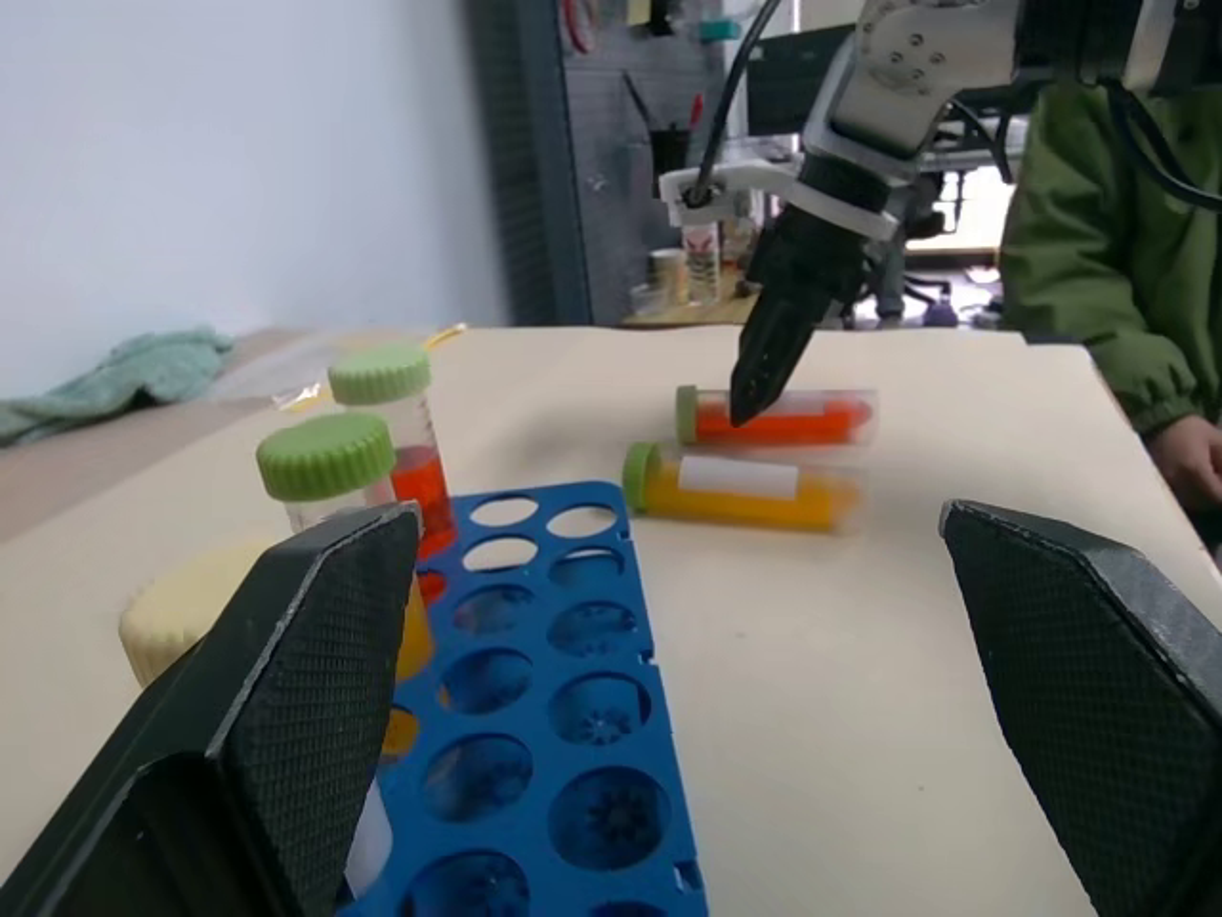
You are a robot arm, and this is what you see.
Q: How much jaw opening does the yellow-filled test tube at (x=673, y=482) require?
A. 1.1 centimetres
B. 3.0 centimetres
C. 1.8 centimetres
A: B.
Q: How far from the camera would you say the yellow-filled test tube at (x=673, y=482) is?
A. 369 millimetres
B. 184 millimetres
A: A.
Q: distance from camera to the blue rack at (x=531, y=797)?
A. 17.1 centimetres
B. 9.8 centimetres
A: A.
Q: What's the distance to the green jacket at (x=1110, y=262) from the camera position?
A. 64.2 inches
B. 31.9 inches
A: B.
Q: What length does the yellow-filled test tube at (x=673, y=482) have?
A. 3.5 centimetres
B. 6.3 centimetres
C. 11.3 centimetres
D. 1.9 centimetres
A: C.
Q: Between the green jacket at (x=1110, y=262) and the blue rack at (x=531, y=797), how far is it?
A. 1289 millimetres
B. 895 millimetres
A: B.
